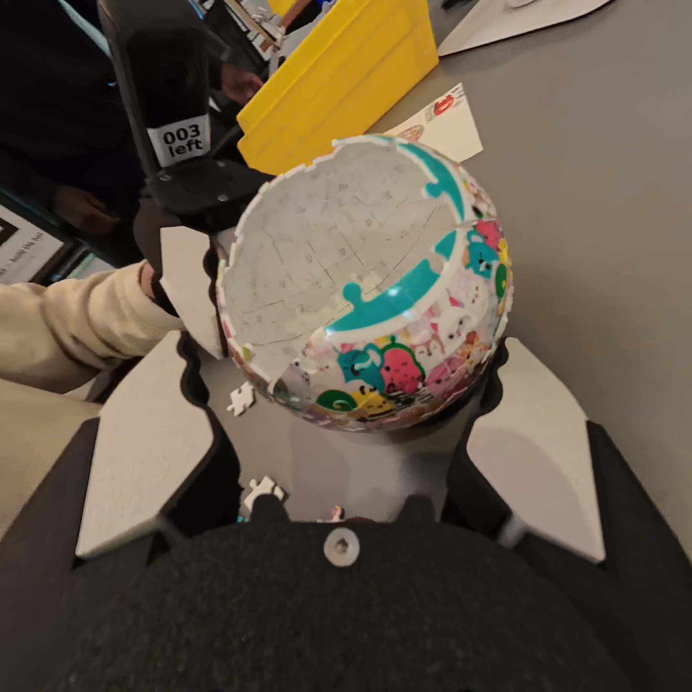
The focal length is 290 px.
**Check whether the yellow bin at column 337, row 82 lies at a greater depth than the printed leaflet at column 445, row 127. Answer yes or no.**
Yes.

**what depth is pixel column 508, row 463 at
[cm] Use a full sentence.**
The z-distance from the camera to pixel column 508, row 463 is 6.7 cm.

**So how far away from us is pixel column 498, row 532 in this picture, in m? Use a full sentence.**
Measured from the camera, pixel column 498, row 532 is 0.062 m away.

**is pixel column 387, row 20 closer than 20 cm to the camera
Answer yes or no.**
No.

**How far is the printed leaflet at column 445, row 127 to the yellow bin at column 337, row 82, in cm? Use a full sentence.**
The real-world distance between the printed leaflet at column 445, row 127 and the yellow bin at column 337, row 82 is approximately 16.4 cm.

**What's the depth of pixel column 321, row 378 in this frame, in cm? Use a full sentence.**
Pixel column 321, row 378 is at a depth of 8.6 cm.

